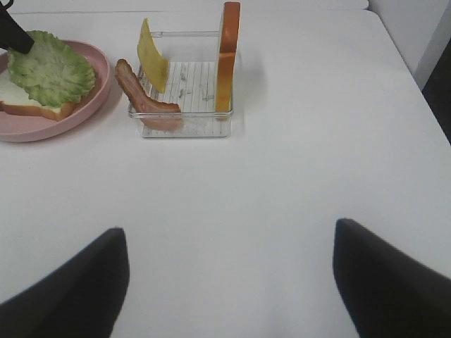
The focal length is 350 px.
<question>Question for the scene: gripper goes 6 inches ahead in its facing direction — is the bacon at x=143, y=103 still beyond it?</question>
<answer>yep</answer>
<question>which way to nudge the arm for the bacon at x=143, y=103, left or right
Answer in a sentence.</question>
<answer>For the bacon at x=143, y=103, it's left.</answer>
